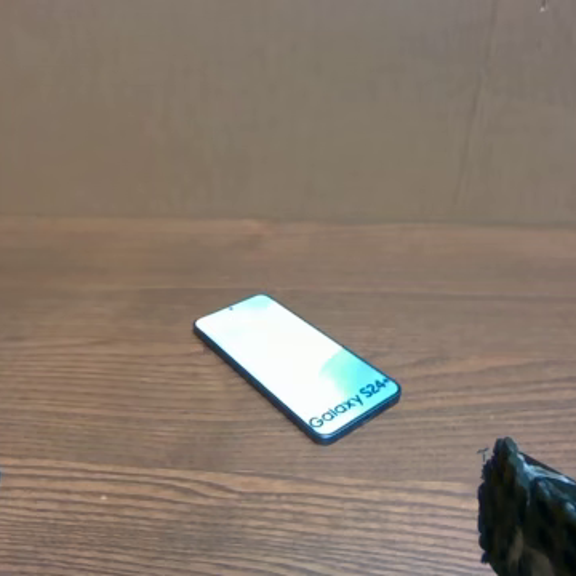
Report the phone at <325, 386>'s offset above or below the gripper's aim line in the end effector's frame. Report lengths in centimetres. Move 14.1 centimetres down.
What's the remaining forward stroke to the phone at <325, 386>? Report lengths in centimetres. About 21.6 centimetres.
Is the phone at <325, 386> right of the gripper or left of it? The phone at <325, 386>? right.
